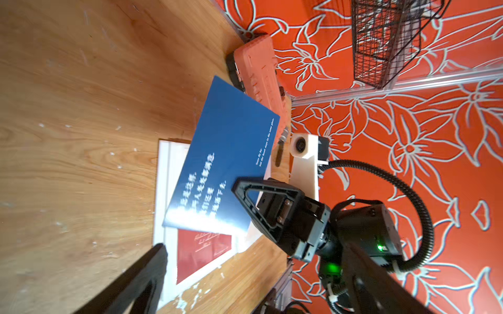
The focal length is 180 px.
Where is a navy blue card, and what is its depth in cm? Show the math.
Pixel: (231, 145)
Endpoints: (188, 150), (262, 177)
Size in the image = sqrt((262 - 188)^2 + (177 - 150)^2) = 79 px
Real size: about 9.5 cm
Distance = focal length * real size / size in the image = 180 * 9.5 / 79 = 21.6 cm
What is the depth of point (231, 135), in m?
0.200
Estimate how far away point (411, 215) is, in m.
0.641
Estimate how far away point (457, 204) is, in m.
0.587
